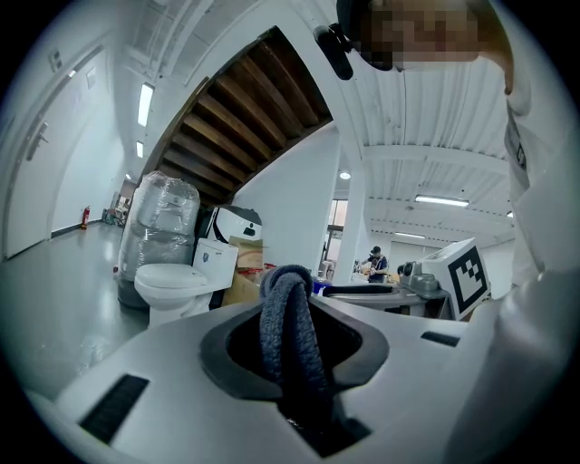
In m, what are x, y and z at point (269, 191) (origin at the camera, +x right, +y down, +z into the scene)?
(-0.282, -0.540, 1.790)

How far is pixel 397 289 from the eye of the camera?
137 mm

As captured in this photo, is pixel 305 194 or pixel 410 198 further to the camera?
pixel 410 198

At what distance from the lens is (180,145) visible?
1.188 m

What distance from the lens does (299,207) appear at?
1499mm

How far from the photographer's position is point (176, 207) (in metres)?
0.873

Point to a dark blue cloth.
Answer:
(282,336)

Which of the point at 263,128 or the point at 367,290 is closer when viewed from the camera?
the point at 367,290

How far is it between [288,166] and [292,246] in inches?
42.65

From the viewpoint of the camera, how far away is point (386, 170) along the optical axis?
84.93 inches

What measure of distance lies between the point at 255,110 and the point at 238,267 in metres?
1.636

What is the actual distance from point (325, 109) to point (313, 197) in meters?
1.162

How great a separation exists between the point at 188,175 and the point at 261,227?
54.60 inches

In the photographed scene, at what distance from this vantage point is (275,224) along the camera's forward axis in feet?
5.279

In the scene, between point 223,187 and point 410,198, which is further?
point 410,198

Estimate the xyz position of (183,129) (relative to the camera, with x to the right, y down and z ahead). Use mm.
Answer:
(-1230, -1183, 1108)

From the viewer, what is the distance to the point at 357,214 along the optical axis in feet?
6.497

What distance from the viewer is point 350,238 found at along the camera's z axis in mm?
1946
